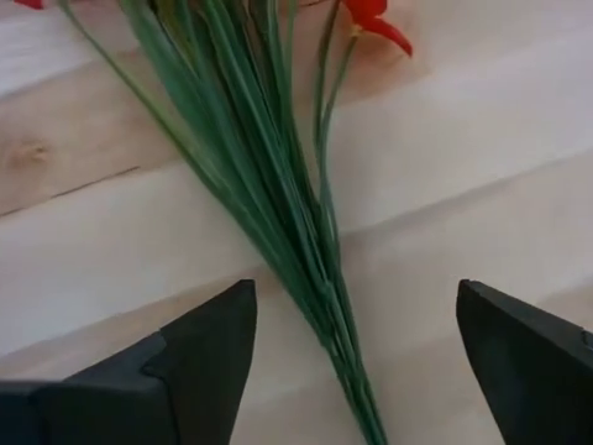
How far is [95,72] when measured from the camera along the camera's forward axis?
0.471 feet

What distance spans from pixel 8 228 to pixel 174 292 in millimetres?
62

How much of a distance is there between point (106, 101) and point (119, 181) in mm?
28

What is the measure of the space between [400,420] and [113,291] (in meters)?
0.114

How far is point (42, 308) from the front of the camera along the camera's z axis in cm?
14.5

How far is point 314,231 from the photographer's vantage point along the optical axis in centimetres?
13.7

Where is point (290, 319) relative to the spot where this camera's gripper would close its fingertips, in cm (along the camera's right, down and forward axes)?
(-1.9, 1.5, 3.5)

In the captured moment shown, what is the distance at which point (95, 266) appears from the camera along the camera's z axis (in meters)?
0.145

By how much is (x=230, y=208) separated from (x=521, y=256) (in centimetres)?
10.7

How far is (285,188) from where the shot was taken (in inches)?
5.21

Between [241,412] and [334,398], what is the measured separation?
0.111ft

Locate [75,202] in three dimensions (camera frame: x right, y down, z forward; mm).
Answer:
(-77, -7, 145)

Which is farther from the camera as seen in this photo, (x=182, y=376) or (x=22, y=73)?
(x=22, y=73)

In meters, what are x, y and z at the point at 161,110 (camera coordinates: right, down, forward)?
(-0.047, -0.039, 0.143)

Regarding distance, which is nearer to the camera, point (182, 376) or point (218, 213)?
point (182, 376)

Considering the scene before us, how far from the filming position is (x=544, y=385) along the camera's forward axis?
68mm

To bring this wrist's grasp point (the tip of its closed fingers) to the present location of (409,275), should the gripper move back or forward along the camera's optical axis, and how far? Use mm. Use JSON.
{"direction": "forward", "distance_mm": 34}

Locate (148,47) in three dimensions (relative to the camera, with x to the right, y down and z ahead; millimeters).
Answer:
(-49, -59, 137)

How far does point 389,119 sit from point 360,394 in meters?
0.098

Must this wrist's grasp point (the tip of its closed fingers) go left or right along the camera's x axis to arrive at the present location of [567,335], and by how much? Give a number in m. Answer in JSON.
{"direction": "right", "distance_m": 0.032}

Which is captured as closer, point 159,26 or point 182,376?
point 182,376

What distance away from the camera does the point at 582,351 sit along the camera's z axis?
0.063m

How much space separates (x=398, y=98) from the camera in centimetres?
14.2

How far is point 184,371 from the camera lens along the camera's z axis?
0.064 metres

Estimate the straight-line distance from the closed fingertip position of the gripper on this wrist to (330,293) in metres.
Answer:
0.026
